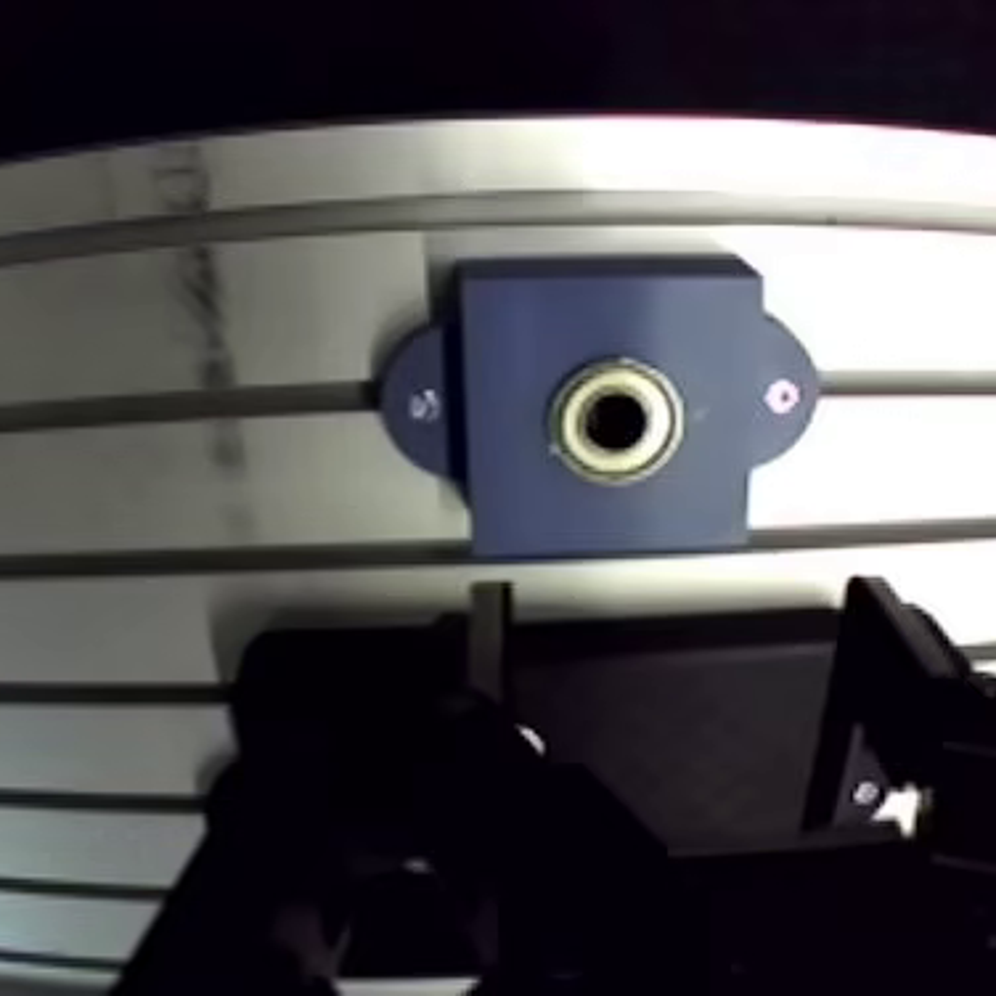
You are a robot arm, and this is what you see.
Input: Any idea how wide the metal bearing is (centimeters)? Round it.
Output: It's about 3 cm across.
